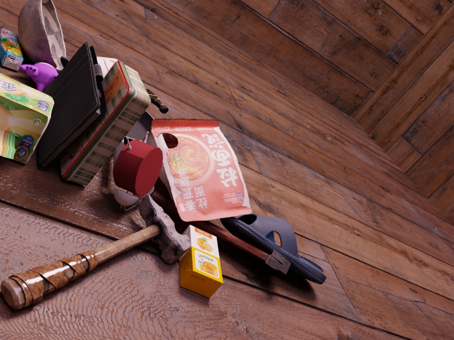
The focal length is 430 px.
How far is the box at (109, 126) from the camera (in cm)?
74.7
